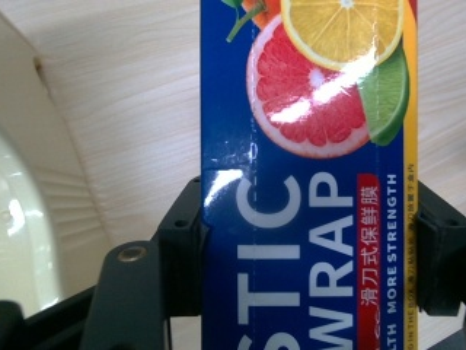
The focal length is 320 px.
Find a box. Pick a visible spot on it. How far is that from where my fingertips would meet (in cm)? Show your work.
Where the fingertips would meet: at (296, 196), depth ≈ 11.4 cm
Box: at (309, 61), depth ≈ 7.9 cm
Ahead = object depth - fingertip depth = 7.9 - 11.4 = -3.5 cm
Right of the fingertips ≈ 0.0 cm
Down from the fingertips ≈ -3.6 cm
Distance = √(ahead² + right² + down²) = √((-3.5)² + 0.0² + (-3.6)²) = 5.0 cm
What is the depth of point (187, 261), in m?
0.073
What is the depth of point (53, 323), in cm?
6.2
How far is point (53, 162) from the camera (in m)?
0.214
